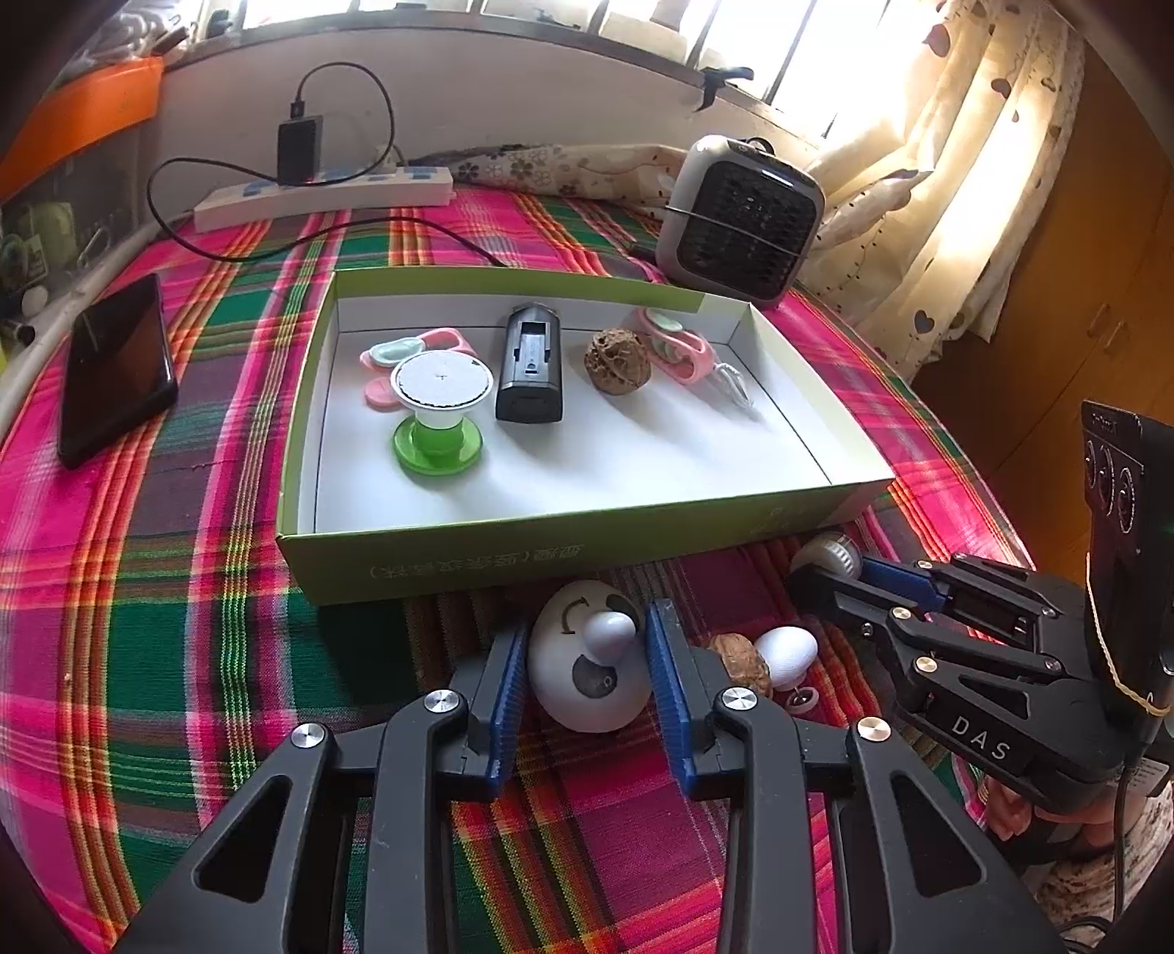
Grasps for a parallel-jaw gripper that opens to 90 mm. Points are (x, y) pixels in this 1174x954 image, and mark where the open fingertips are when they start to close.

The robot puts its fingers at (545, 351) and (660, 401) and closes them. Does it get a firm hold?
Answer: No

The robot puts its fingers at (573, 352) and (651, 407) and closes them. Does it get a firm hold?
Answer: Yes

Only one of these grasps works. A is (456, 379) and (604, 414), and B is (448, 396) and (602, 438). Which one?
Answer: A

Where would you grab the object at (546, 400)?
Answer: [[478, 371], [572, 387]]

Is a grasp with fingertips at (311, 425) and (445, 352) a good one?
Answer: No

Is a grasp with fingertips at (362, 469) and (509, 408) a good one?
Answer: Yes

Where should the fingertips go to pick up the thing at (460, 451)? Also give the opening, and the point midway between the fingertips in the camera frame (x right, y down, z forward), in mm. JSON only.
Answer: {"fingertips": [[362, 482], [505, 396]], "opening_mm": 69, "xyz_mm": [-53, -24, 157]}

